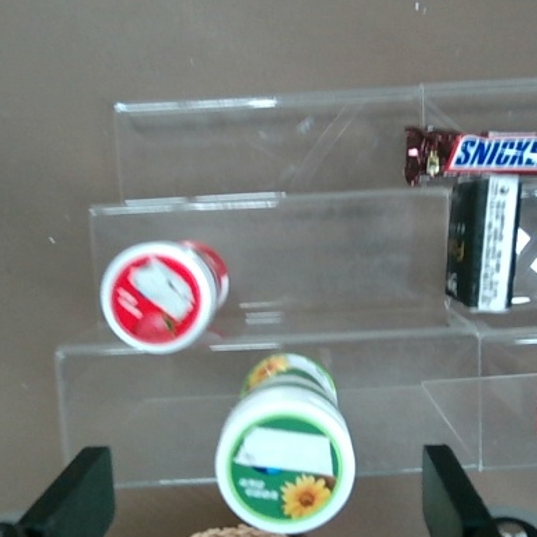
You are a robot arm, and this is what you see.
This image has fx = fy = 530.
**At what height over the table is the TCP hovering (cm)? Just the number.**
28

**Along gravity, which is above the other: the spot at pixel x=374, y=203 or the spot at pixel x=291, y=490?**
spot at pixel x=291, y=490

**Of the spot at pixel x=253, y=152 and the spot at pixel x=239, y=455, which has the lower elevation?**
spot at pixel x=253, y=152

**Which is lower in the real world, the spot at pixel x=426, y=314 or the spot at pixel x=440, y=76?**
spot at pixel x=440, y=76

